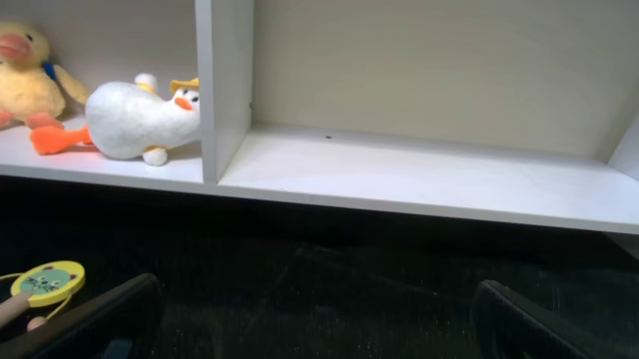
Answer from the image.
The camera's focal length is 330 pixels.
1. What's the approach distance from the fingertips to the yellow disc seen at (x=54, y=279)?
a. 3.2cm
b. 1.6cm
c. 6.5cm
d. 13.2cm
d
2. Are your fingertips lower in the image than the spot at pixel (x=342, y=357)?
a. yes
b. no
b
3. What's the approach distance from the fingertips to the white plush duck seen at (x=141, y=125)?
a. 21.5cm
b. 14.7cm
a
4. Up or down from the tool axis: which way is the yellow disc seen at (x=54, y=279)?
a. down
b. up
a
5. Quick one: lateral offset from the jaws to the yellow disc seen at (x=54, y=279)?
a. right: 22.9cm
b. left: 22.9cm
b
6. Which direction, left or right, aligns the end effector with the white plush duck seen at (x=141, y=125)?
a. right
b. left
b
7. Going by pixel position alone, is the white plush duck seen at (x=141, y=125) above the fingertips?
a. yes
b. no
a
